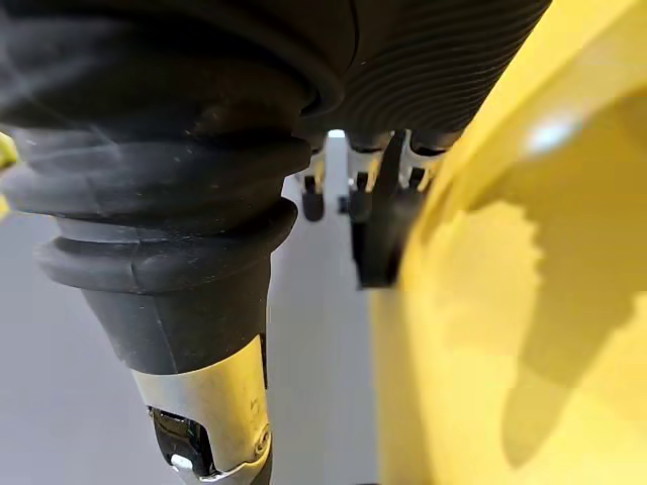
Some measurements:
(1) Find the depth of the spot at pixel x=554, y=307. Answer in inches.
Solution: 6 inches
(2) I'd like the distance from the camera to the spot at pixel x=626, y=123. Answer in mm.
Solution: 116 millimeters
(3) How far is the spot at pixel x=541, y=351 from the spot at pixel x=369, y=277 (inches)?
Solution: 4 inches
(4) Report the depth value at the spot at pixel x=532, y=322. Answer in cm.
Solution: 16 centimeters
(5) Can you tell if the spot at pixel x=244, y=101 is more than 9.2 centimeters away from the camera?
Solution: Nope
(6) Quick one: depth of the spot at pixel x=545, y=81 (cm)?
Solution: 12 centimeters
